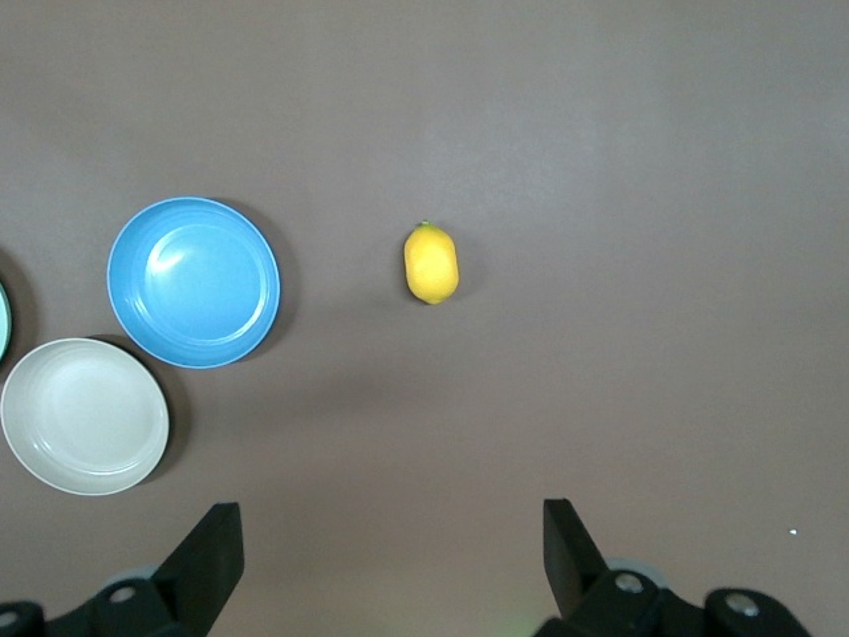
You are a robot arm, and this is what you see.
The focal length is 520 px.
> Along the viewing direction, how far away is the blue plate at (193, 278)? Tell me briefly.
Roughly 23.8 inches from the viewpoint.
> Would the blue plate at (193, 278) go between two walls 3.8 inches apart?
No
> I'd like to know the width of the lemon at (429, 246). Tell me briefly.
It's about 2.2 inches across.
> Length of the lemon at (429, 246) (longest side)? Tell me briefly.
Approximately 3.6 inches.
